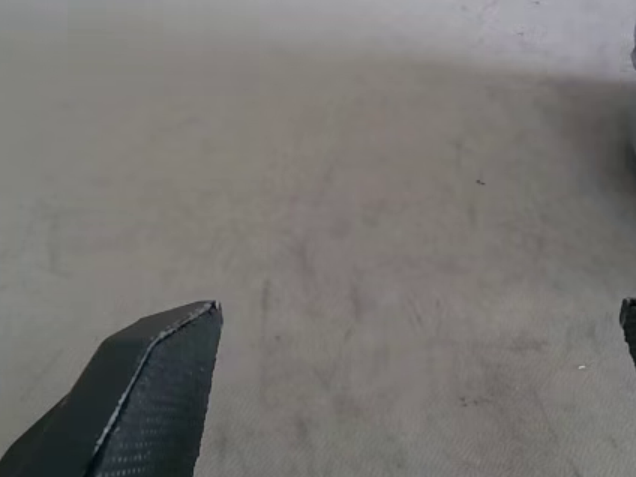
**Which has the lower depth value, the point at 536,291 or the point at 471,191?**
That would be the point at 536,291.

**From the camera's viewpoint, is the point at 113,470 closer in than the point at 500,90? (Y/N)**
Y

**Work out how far the point at 485,216 is from the camera's viewpoint. Use millimetres. Roughly is fine.**
The depth is 173 millimetres.

**Looking at this photo, what's the depth of the point at 351,234, in millimetres? Roughly is fine.**
It's about 168 millimetres away.

**Distance, the point at 113,470 to the point at 536,291, in millimetres? Roughly is fine.**
Approximately 123 millimetres.

